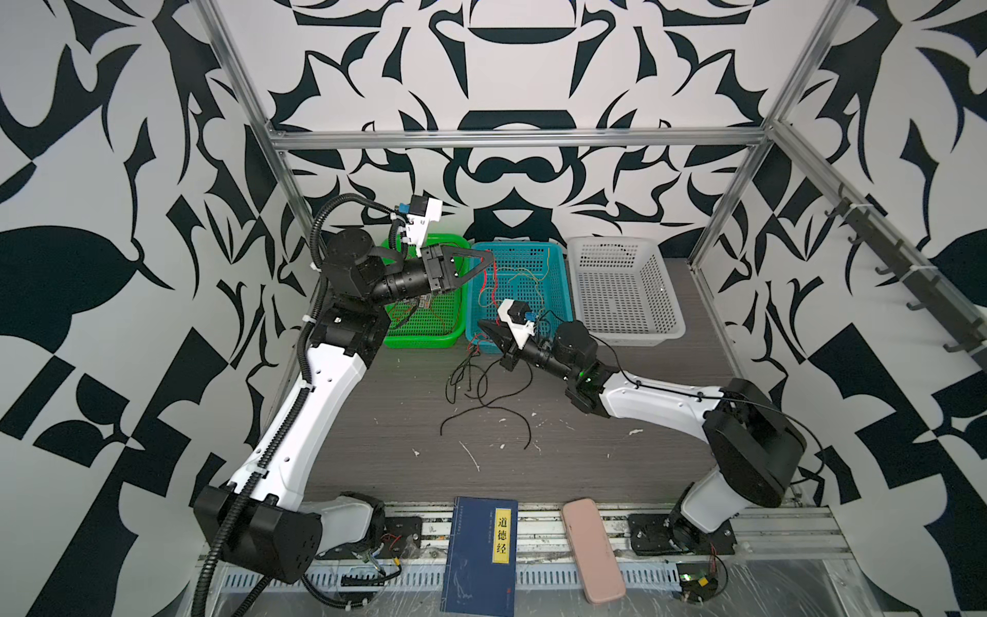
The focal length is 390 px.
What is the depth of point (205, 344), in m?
0.78
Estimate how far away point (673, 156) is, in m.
1.02
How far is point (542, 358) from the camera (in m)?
0.69
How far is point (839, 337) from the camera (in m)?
0.77
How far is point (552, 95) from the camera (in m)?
0.90
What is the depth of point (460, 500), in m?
0.79
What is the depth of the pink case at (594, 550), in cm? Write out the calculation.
Opposite edges: (575, 555), (613, 544)
Real span ~ 7.3 cm
Span in the image = sqrt((613 - 575)**2 + (555 - 544)**2) = 40 px
Distance from the camera = focal length * real span / span in the image = 390 * 7.3 / 40 = 71.2 cm
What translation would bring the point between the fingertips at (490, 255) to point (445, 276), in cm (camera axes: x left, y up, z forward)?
6.3, -3.3, -3.1
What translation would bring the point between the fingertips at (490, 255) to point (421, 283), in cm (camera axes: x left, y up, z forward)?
9.7, -4.3, -3.8
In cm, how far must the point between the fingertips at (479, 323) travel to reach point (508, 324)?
11.3
